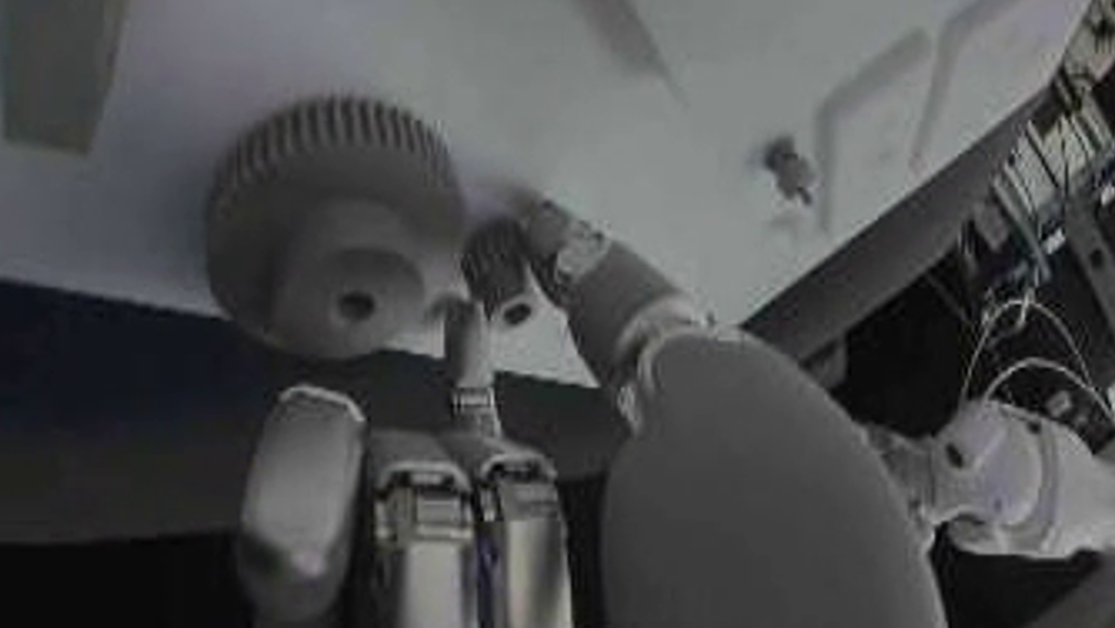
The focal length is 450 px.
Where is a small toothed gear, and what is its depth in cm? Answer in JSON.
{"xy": [332, 212], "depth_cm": 7.6}
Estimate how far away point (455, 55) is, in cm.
7.8
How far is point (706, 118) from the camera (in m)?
0.122
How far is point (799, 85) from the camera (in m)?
0.125
